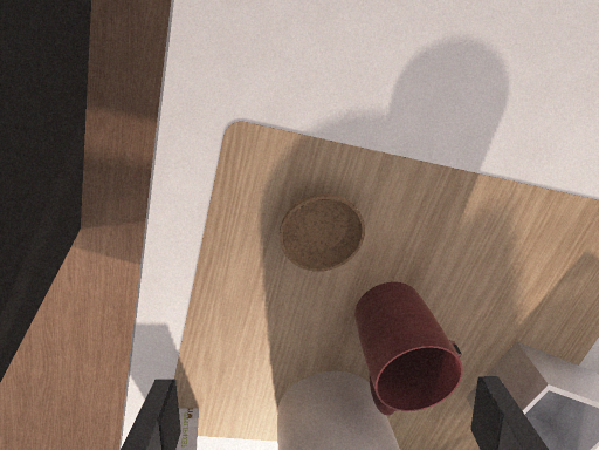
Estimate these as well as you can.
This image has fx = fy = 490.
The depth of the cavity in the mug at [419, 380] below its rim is 84 mm.
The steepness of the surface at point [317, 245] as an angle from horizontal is 2°.
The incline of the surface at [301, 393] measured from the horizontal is 84°.
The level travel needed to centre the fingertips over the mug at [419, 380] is 185 mm.
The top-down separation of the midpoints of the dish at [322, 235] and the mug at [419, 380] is 116 mm.
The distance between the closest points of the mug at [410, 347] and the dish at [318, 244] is 49 mm.
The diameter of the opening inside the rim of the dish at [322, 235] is 63 mm.
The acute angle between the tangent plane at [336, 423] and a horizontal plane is 88°.
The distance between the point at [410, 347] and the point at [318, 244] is 108 mm.
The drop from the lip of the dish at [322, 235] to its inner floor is 15 mm.
